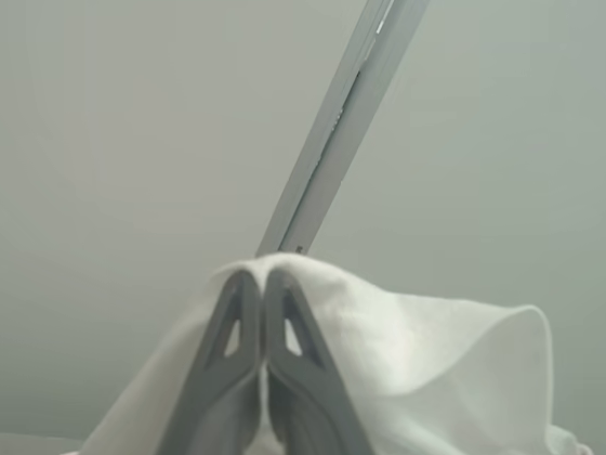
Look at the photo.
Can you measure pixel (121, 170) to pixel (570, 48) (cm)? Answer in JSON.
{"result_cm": 61.6}
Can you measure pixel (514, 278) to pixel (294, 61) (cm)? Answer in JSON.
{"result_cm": 52.9}
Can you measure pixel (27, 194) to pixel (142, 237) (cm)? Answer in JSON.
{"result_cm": 13.5}
